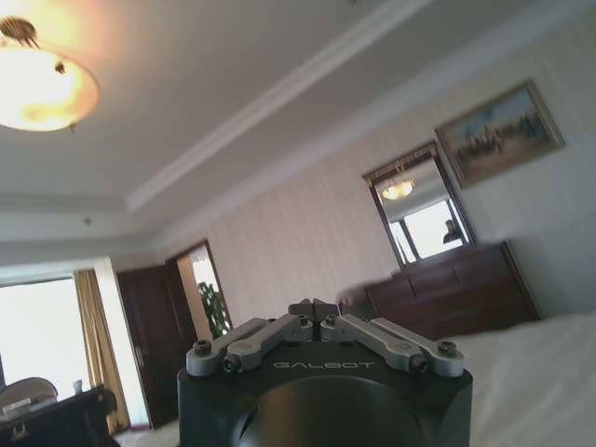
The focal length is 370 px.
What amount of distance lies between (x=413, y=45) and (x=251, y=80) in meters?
1.219

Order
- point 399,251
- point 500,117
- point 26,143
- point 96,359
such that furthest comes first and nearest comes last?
point 96,359
point 399,251
point 500,117
point 26,143

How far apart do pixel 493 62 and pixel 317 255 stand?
2.266 metres

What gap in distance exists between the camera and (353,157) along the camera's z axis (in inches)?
138.98

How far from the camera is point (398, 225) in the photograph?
327.9cm

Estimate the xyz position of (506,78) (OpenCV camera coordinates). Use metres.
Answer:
(1.657, -1.158, 2.828)

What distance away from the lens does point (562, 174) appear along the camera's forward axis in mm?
2643

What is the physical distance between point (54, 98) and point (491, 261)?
2.733 m

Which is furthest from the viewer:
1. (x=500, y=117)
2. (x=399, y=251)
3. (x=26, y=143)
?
(x=399, y=251)

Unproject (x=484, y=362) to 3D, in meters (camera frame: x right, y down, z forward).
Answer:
(0.533, 0.381, 1.014)

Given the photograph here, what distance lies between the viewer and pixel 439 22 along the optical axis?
2.505 metres

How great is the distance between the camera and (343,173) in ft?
11.789

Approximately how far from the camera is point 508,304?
8.050 feet

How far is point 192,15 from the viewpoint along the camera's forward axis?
76.47 inches

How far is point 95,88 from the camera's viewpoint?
68.32 inches

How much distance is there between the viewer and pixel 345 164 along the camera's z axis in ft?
11.745

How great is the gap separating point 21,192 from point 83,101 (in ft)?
6.277

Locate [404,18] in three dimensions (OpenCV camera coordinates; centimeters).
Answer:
(71.5, -135.1, 234.3)

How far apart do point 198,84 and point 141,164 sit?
45.65 inches

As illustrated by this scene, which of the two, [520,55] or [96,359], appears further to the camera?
[96,359]

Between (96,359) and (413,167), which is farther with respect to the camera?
(96,359)

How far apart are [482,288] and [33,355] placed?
4657 millimetres

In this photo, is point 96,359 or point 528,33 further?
point 96,359
